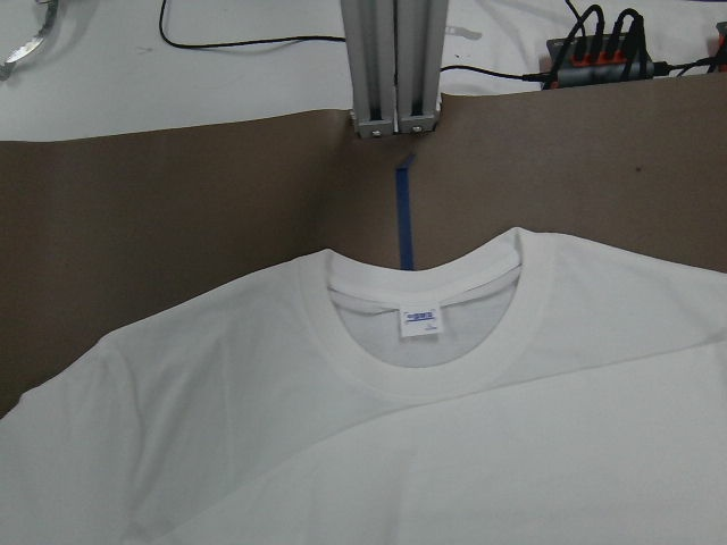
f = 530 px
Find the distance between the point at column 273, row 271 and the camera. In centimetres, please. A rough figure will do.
Around 42 cm
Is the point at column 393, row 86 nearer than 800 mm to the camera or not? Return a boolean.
True
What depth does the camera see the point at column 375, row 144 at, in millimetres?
Around 437 mm
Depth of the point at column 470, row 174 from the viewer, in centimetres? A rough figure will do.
Around 42 cm
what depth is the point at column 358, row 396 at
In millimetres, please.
Around 385 mm
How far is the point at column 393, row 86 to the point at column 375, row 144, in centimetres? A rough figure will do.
Around 7 cm
